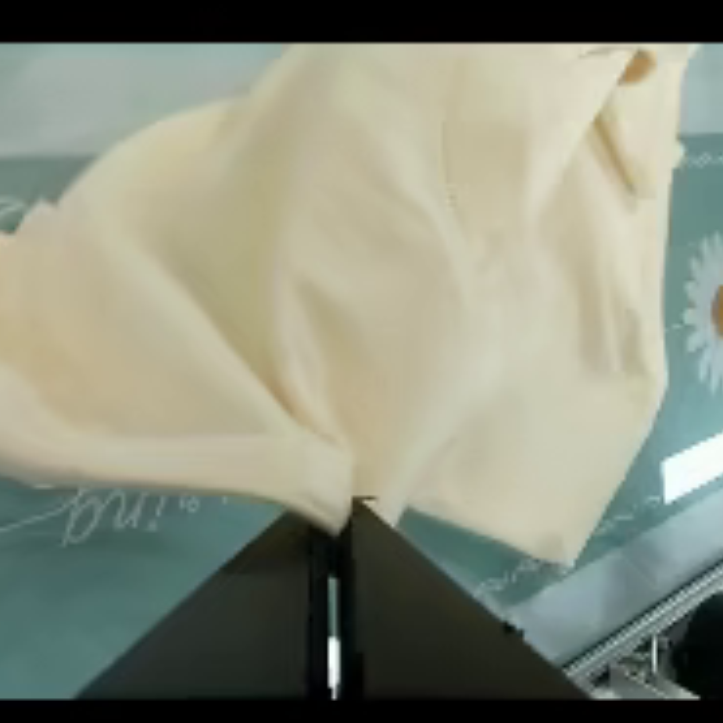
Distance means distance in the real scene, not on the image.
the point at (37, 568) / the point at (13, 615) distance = 0.7 in
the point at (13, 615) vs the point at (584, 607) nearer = the point at (13, 615)
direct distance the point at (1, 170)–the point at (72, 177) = 1.1 in
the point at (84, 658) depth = 13.7 in
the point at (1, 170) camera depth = 13.1 in
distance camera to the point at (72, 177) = 13.8 in
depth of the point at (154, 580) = 14.5 in
